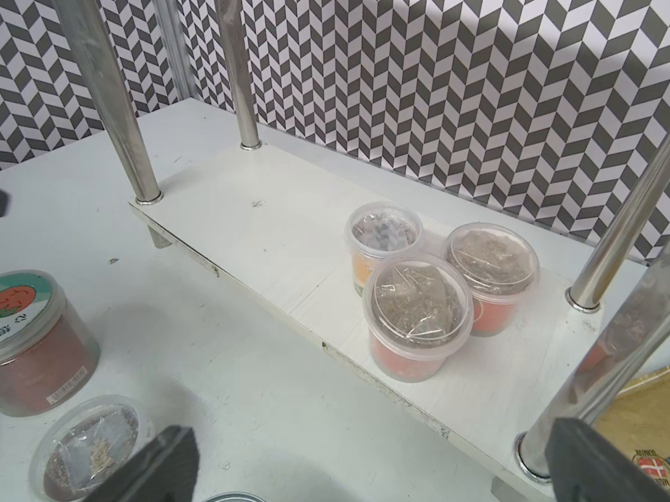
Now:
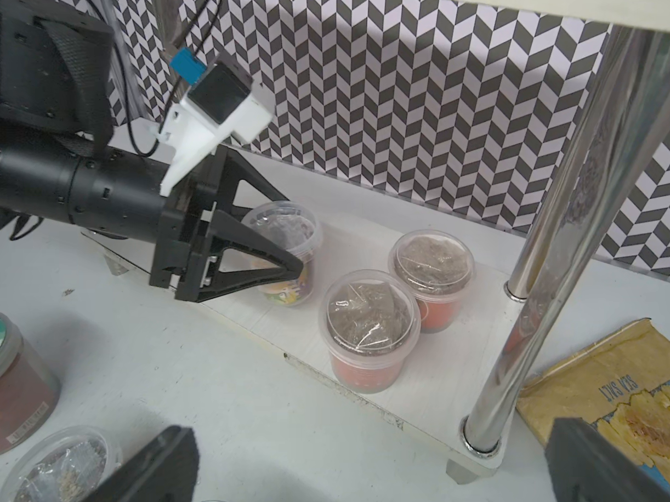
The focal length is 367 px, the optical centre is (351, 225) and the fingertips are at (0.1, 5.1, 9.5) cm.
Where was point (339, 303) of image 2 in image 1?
[385, 287]
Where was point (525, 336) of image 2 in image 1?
[612, 352]
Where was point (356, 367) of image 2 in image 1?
[402, 356]
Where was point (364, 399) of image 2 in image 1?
[407, 401]
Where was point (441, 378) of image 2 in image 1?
[493, 387]
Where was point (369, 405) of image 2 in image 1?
[412, 407]
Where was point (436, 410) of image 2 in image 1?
[487, 422]
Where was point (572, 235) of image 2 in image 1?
out of view
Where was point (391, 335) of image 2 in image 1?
[443, 325]
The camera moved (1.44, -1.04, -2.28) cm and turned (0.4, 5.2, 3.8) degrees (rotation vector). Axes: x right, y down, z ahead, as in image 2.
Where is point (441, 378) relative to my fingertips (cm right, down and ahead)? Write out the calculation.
Same point in image 1: (493, 387)
Lens distortion: small
With the camera's turn undone = (493, 387) rotated by (-0.4, -5.2, -3.8) degrees = (466, 377)
Parallax in x = 466 - 441 = 25 px
Pixels from centre = 466 - 351 = 115 px
Depth = (focal length * move right - pixels from centre * move ahead) / parallax = (367 * 1.44 - 115 * (-2.28)) / 25 = (528.48 - (-262.2)) / 25 = 790.68 / 25 = 31.6 cm
Right of the camera ≈ 7.7 cm
Down from the camera ≈ 12.3 cm
From the fingertips = (right, down, depth) - fingertips = (7.7, 12.3, 31.6) - (0.1, 5.1, 9.5) = (7.6, 7.2, 22.1) cm
If I closed now, would that point be between the fingertips? no
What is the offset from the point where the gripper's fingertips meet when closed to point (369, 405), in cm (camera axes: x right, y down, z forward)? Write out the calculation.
Same point in image 1: (412, 407)
Lens distortion: small
With the camera's turn undone = (412, 407) rotated by (-0.4, -5.2, -3.8) degrees = (390, 405)
Parallax in x = 390 - 369 = 21 px
Pixels from centre = 390 - 351 = 39 px
Depth = (focal length * move right - pixels from centre * move ahead) / parallax = (367 * 1.44 - 39 * (-2.28)) / 21 = (528.48 - (-88.92)) / 21 = 617.4 / 21 = 29.4 cm
Right of the camera ≈ 1.4 cm
Down from the camera ≈ 13.4 cm
From the fingertips = (right, down, depth) - fingertips = (1.4, 13.4, 29.4) - (0.1, 5.1, 9.5) = (1.3, 8.3, 19.9) cm
If I closed now, would that point be between the fingertips? no
